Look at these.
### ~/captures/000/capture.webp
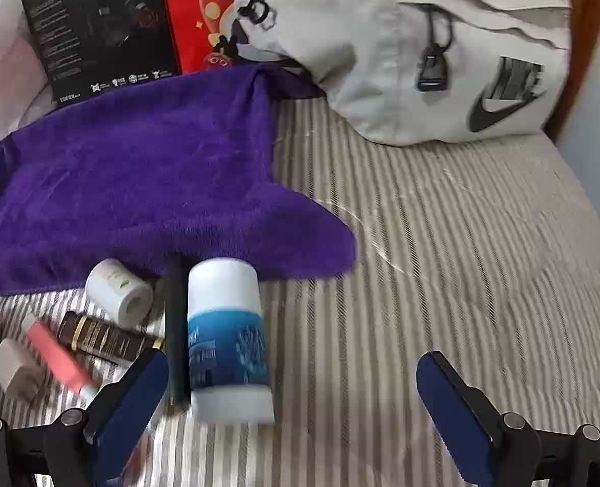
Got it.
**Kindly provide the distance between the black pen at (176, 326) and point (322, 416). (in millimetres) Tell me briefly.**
About 83 millimeters, straight-line.

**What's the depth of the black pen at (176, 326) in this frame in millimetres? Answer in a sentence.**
That's 141 millimeters.

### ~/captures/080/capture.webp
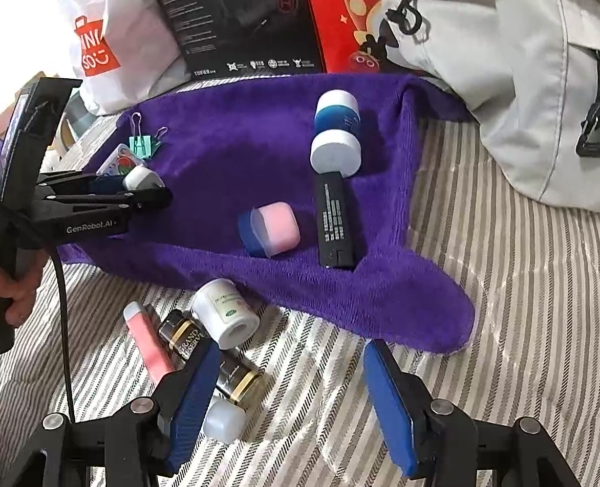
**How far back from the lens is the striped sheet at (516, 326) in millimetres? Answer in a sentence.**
I'd estimate 146 millimeters.

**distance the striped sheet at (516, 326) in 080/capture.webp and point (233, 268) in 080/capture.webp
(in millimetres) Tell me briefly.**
Just about 166 millimeters.

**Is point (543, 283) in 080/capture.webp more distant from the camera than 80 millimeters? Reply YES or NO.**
YES

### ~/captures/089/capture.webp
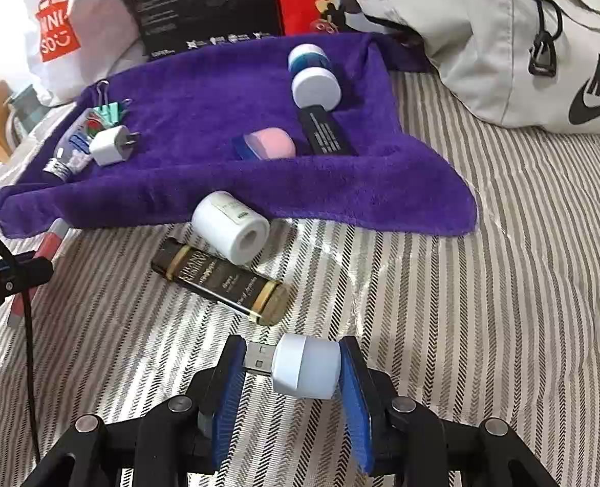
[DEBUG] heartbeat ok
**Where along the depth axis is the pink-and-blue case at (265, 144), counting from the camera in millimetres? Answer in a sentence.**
I'd estimate 188 millimeters.

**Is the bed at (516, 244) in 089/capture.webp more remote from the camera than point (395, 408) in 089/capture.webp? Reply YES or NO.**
YES

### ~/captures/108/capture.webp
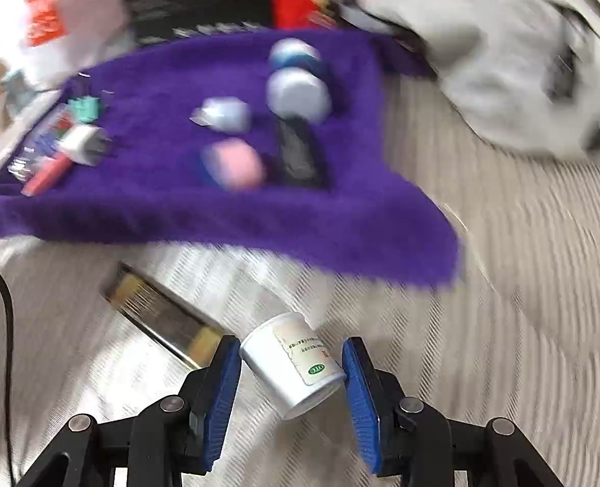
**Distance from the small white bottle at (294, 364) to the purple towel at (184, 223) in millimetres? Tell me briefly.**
About 91 millimeters.

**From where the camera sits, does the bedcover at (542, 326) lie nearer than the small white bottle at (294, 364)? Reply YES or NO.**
NO

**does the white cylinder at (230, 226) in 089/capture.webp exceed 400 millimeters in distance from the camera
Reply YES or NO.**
NO

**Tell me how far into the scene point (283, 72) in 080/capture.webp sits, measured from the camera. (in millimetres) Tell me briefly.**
Depth: 357 millimeters.

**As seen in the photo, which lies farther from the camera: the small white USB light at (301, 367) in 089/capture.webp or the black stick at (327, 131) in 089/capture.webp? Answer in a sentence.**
That would be the black stick.

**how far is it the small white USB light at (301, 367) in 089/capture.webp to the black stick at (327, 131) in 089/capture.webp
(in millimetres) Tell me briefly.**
About 155 millimeters, straight-line.

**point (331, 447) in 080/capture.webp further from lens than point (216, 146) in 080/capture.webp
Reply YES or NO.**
NO

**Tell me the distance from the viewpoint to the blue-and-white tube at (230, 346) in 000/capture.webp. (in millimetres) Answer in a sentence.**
The blue-and-white tube at (230, 346) in 000/capture.webp sits about 121 millimeters away.

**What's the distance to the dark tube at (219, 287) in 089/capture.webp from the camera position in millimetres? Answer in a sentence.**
It's roughly 150 millimeters from the lens.

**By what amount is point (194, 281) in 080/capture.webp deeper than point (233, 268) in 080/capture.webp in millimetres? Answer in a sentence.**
It's 27 millimeters deeper.

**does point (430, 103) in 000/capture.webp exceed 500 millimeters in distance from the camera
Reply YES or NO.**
NO

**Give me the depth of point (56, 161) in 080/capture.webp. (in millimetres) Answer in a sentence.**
That's 848 millimeters.

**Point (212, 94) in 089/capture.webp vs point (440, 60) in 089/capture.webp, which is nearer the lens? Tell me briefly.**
point (440, 60) in 089/capture.webp

